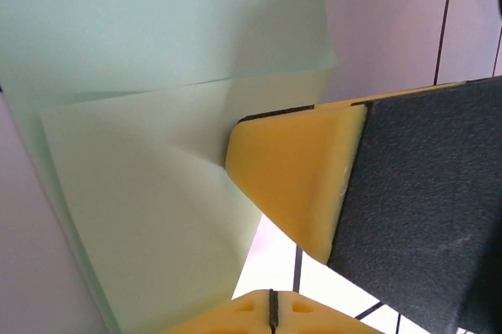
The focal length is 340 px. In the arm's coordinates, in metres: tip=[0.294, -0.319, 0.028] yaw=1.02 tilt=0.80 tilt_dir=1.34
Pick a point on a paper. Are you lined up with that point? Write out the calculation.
Paper: at (152, 192)
Where the gripper would land if it went straight down: (232, 282)
Error right in the image ≈ -0.024 m
Error up in the image ≈ 0.035 m
Image right, in the arm's axes = (cos(yaw), sin(yaw)) = (cos(1.02), sin(1.02)) = (0.523, 0.852)
Image up, in the arm's axes = (-sin(yaw), cos(yaw)) = (-0.852, 0.523)
Move = error right · image right + error up · image up = -0.024 · (0.523, 0.852) + 0.035 · (-0.852, 0.523) = (-0.042, -0.002) m
New position = tip + move = (0.294, -0.319) + (-0.042, -0.002) = (0.252, -0.321) m
Length of the move = √((-0.042)² + (-0.002)²) = 0.042 m
Lined up (within 0.02 m)? 0.042 ≥ 0.02, so no
